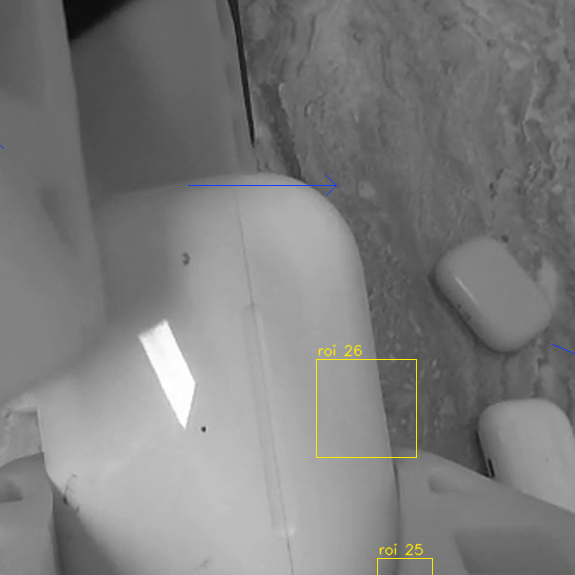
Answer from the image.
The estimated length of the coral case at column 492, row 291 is 6.1 cm.
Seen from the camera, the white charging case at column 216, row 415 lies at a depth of 7.7 cm.
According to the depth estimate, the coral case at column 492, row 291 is 33.9 cm from the camera.
